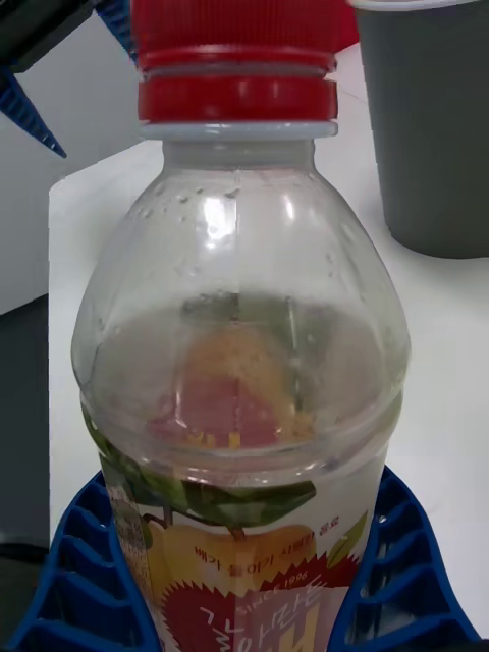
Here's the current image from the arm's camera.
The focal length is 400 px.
I'd like to know which is nearer the camera: point (431, 316) or point (388, 43). Tell me briefly.
Should be point (388, 43).

Is point (52, 414) nearer to the camera than point (408, 18), or the other way round? Answer in a sentence.
I'd say point (408, 18).

what is distance of point (77, 103) to the camera
I need it in centimetres. Answer in a sentence.
The depth is 124.1 cm.

